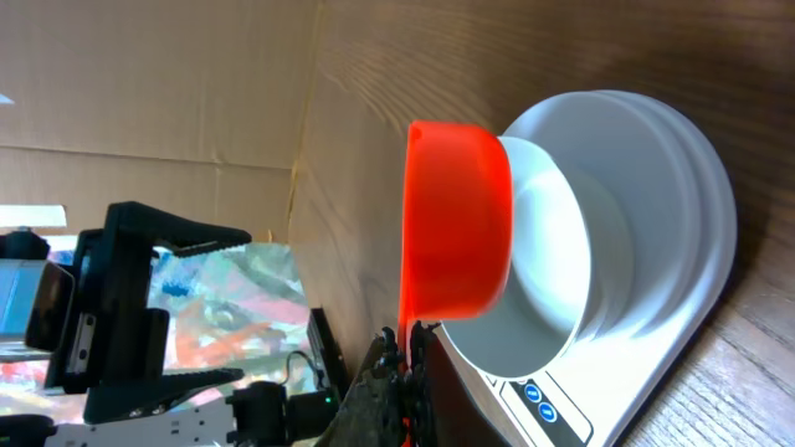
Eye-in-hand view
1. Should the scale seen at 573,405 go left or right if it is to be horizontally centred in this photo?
left
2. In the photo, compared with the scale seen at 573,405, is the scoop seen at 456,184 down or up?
up
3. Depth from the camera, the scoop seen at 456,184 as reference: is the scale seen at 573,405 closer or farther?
farther
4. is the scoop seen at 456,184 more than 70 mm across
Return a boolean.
false
